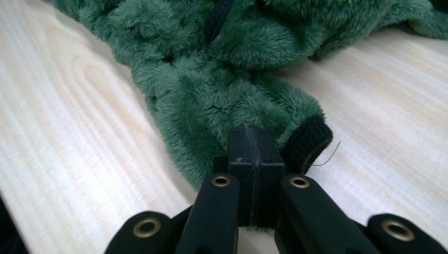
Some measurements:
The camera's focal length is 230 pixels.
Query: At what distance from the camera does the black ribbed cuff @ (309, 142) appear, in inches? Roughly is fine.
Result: 3 inches.
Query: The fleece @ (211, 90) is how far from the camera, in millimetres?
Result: 105 millimetres.
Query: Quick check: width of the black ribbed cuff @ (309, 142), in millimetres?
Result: 12 millimetres.
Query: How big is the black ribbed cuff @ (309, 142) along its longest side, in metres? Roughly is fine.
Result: 0.02 metres.
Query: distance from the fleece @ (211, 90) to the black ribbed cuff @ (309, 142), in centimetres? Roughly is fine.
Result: 5 centimetres.
